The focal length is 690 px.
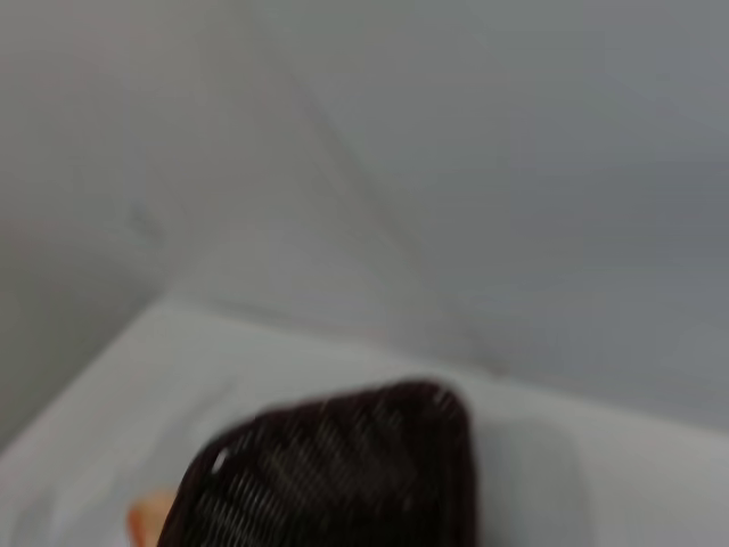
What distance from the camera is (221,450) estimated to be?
469 mm

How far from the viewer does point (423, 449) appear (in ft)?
1.44

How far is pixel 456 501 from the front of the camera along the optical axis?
0.36 metres

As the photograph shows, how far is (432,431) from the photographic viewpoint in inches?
16.51

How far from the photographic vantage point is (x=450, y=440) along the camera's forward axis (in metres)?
0.39

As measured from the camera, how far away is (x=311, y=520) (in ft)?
1.60

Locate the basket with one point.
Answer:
(343, 472)

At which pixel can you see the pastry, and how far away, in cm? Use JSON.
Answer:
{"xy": [146, 519], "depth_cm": 52.0}
